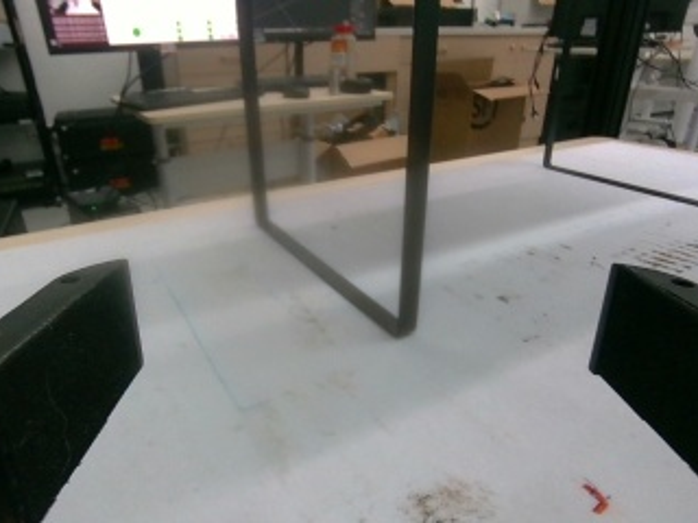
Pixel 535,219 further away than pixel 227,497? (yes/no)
yes
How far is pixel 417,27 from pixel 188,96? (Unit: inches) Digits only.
55.0
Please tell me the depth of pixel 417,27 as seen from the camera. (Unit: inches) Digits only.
7.4
